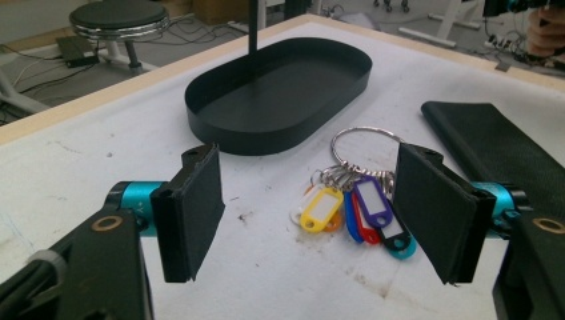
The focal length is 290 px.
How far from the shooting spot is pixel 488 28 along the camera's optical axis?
2690 millimetres

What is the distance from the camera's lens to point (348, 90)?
355 millimetres

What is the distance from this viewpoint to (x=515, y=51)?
2310 mm

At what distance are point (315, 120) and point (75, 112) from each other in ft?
0.950

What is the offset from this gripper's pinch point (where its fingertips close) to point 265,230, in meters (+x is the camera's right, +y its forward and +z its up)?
(-0.023, 0.118, -0.048)

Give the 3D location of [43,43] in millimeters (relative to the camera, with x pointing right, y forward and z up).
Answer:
(-1577, 1891, 769)

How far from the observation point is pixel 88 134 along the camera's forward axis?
0.309 meters

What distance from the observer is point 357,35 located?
23.26 inches

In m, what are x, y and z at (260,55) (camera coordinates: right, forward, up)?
(-0.033, 0.428, 0.155)

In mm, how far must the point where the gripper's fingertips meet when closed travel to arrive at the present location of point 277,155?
186

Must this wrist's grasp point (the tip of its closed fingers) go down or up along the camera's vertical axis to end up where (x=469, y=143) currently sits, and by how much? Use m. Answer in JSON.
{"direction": "up", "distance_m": 0.025}

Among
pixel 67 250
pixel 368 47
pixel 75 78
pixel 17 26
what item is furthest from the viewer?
pixel 75 78

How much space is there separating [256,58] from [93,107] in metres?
0.220

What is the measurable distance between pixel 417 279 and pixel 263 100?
0.265 m

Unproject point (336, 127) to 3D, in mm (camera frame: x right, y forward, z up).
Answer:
(63, 342, 39)

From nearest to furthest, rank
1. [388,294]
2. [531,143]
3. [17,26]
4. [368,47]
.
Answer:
[388,294]
[531,143]
[368,47]
[17,26]

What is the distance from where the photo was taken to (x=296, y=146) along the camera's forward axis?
0.311 m

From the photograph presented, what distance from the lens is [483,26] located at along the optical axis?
277.7cm

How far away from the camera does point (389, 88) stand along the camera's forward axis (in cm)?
42.2

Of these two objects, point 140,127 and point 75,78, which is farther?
point 75,78

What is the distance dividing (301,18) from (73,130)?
0.575m

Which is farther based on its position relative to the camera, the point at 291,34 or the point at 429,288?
the point at 291,34

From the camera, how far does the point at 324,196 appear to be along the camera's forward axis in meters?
0.250

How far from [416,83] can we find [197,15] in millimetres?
2562

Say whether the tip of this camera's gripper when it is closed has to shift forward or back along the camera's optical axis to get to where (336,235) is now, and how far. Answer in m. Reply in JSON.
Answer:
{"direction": "forward", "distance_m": 0.117}

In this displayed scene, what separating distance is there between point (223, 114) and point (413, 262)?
0.252m

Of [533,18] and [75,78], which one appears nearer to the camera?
[533,18]
